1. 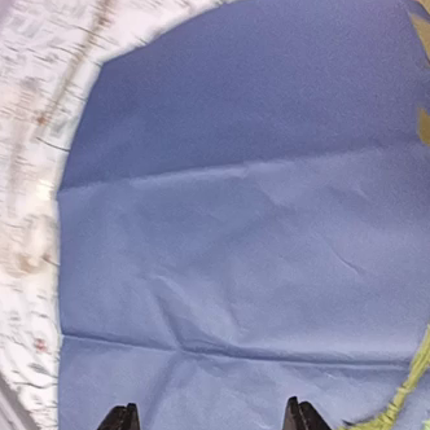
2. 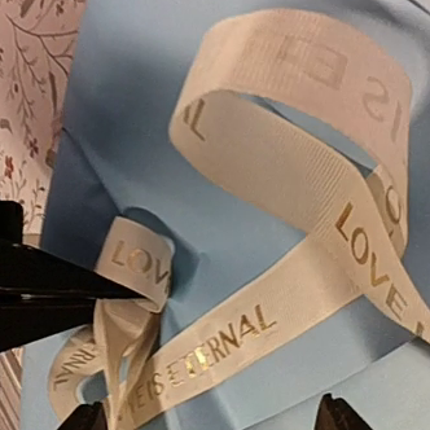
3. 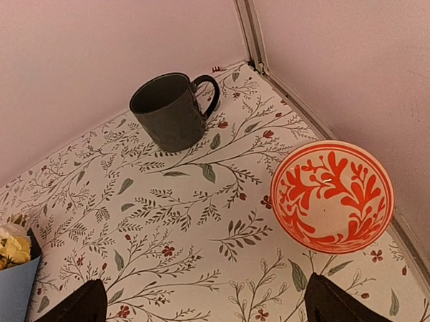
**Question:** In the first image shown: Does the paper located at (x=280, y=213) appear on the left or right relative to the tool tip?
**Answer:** Right.

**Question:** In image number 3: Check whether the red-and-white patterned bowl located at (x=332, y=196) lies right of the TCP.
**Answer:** Yep.

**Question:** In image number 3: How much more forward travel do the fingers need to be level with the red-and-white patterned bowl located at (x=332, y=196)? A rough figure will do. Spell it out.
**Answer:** Thirteen centimetres.

